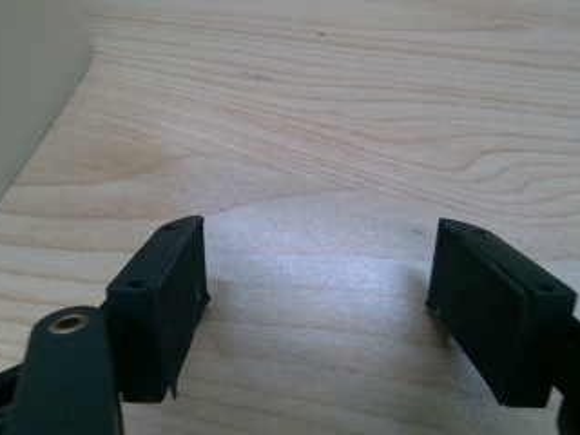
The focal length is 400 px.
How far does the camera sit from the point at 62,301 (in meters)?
0.11

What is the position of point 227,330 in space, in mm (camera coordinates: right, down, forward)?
(-17, 30, 104)

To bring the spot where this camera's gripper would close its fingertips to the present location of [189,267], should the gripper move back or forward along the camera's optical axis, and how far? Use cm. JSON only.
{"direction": "back", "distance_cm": 3.2}

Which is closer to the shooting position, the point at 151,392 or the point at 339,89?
the point at 151,392

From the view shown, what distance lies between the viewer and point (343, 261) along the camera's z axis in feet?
0.37

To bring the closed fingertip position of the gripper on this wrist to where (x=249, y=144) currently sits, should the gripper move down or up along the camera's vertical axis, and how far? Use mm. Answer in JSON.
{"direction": "up", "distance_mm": 32}

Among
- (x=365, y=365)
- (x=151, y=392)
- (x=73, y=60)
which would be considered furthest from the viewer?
(x=73, y=60)

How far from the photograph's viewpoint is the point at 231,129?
0.14 m

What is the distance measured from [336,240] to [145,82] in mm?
97

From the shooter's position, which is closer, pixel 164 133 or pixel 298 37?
pixel 164 133

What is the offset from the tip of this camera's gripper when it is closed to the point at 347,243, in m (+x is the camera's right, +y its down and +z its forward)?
(0.010, 0.001, 0.004)

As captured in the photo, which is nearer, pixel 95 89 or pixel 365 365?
pixel 365 365

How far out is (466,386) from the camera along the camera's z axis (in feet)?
0.32

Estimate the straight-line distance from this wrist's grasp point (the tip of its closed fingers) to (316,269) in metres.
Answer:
0.008

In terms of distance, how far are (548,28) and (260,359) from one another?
0.17 m

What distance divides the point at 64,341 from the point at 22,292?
0.07m

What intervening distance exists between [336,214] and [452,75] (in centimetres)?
7.6

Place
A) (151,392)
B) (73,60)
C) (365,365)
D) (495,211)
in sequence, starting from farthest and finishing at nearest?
(73,60), (495,211), (365,365), (151,392)

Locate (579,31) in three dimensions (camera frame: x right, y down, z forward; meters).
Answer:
(0.117, -0.075, 0.159)

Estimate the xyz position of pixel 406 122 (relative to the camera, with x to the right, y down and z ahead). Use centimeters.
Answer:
(4.1, -3.3, 13.8)

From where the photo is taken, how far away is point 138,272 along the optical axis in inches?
2.68

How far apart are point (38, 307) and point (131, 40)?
0.370 feet

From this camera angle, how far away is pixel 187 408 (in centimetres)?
9.6

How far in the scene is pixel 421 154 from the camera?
5.17 inches

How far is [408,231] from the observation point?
0.12m

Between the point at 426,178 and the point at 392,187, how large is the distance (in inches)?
0.47

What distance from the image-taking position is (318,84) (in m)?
0.15
